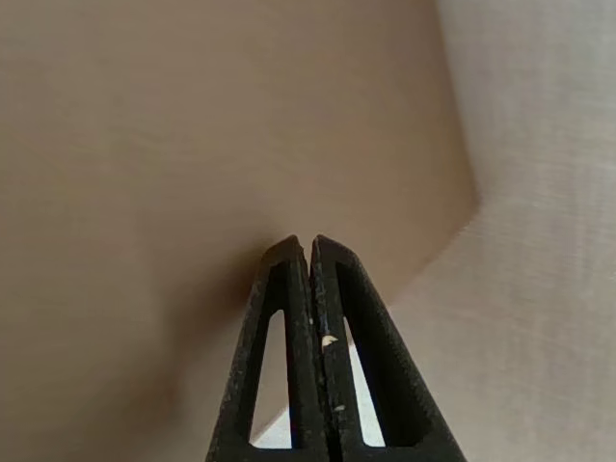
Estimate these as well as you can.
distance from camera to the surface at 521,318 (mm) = 204
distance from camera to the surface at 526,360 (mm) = 212
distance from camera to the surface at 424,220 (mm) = 175
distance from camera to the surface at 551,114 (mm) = 166
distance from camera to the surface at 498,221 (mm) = 191
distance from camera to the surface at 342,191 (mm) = 150
